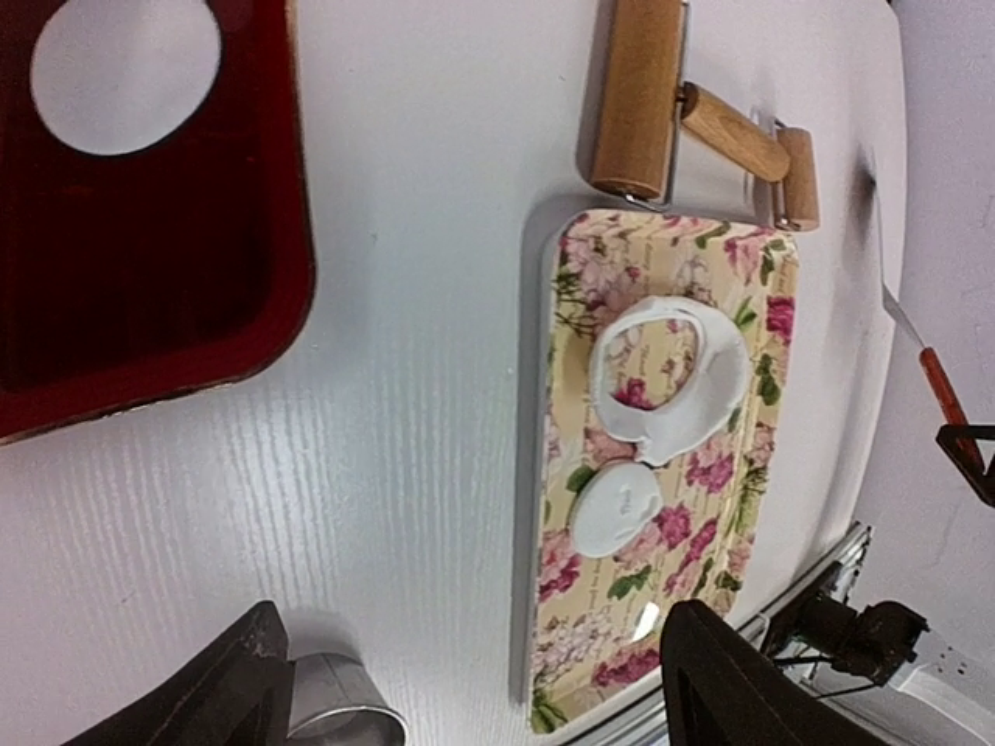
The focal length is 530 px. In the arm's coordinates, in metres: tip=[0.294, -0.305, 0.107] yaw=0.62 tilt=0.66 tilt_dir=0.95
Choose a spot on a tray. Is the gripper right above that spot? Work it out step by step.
Tray: at (616, 257)
Going straight down, the gripper lands at: (309, 459)
Offset right in the image ≈ 0.138 m
Offset up in the image ≈ 0.065 m
Image right, in the arm's axes = (cos(yaw), sin(yaw)) = (cos(0.62), sin(0.62)) = (0.814, 0.581)
Image up, in the arm's axes = (-sin(yaw), cos(yaw)) = (-0.581, 0.814)
Move = offset right · image right + offset up · image up = 0.138 · (0.814, 0.581) + 0.065 · (-0.581, 0.814) = (0.075, 0.133) m
Target = tip + move = (0.294, -0.305) + (0.075, 0.133) = (0.369, -0.172) m
Length of the move = √(0.075² + 0.133²) = 0.153 m
Lined up (within 0.02 m)? 0.153 ≥ 0.02, so no
